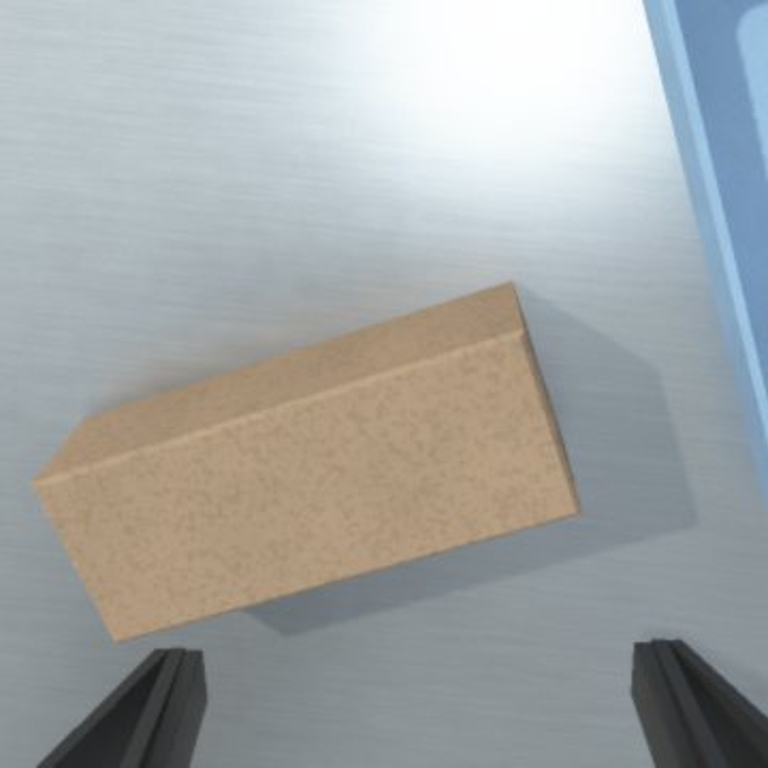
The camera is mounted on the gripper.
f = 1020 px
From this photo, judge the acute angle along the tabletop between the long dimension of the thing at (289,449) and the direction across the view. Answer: 20 degrees.
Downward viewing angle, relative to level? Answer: 68 degrees.
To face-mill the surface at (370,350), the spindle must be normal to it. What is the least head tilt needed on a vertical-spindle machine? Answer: 90 degrees.
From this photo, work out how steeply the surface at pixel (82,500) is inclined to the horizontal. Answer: 0 degrees.
